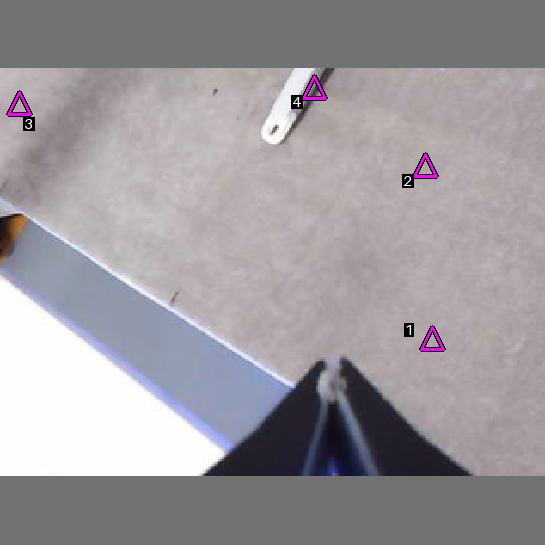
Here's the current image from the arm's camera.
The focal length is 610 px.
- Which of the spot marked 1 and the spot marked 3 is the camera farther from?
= spot marked 3
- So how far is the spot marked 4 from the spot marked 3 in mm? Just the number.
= 300
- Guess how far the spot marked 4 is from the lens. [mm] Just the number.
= 411
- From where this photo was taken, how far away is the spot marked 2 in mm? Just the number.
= 355
